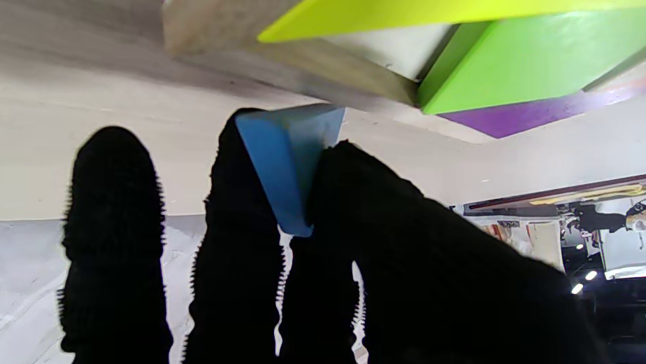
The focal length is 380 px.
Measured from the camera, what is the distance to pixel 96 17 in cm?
7.4

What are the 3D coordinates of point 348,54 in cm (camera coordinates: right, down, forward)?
(0.6, -3.1, 9.4)

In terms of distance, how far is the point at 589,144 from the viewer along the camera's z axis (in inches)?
12.23

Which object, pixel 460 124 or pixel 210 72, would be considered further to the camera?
pixel 460 124

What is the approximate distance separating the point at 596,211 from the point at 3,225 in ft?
7.712

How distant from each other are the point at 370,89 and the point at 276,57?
34mm

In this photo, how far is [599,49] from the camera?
9.3cm

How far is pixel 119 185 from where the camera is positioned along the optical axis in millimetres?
70

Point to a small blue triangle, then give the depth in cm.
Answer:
(284, 152), 8.4 cm

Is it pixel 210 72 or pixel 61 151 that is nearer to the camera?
pixel 210 72

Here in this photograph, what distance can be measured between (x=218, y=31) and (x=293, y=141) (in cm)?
2.8

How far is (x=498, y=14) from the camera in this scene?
2.80 inches

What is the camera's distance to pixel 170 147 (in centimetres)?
16.2

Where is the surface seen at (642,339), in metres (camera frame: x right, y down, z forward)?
(2.904, 1.431, 3.509)

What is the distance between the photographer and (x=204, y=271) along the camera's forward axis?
9.2 cm

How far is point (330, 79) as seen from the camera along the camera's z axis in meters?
0.094

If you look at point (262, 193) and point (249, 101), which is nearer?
point (262, 193)

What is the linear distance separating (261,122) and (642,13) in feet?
0.260
